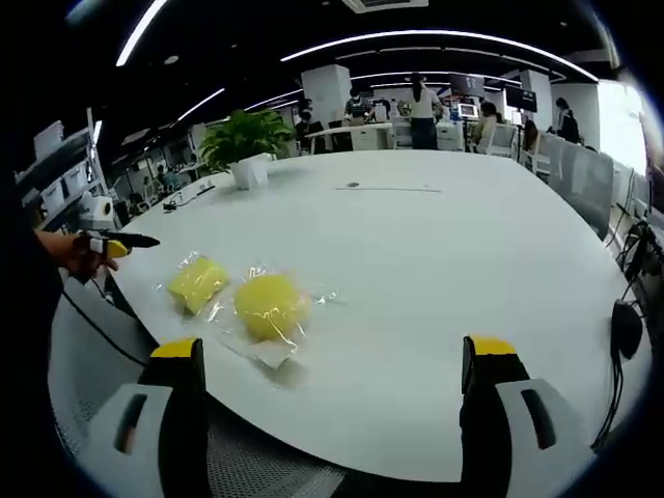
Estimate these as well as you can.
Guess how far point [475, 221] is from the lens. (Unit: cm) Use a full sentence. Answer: In this image, the depth of point [475, 221] is roughly 35.8 cm.
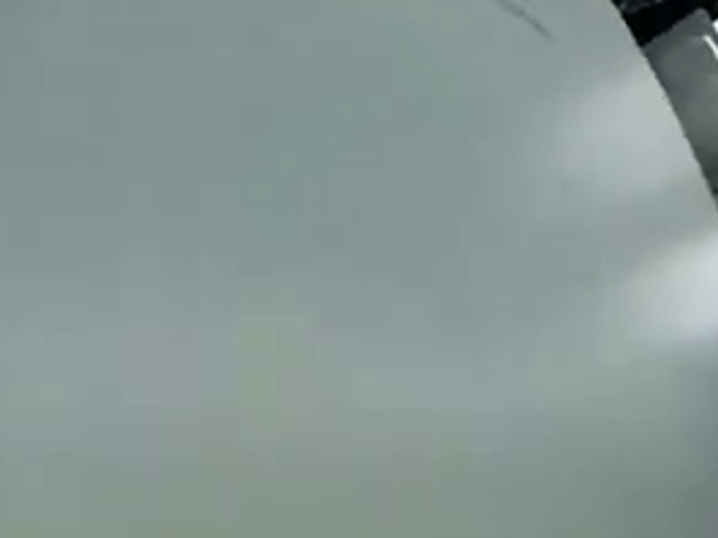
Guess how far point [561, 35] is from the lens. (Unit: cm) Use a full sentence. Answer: In this image, the depth of point [561, 35] is roughly 41.6 cm.
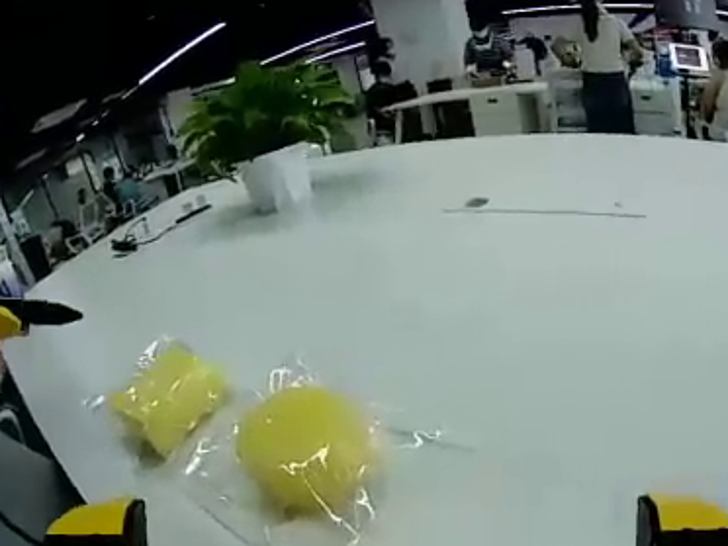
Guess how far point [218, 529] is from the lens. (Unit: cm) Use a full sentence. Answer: In this image, the depth of point [218, 529] is roughly 20.8 cm.
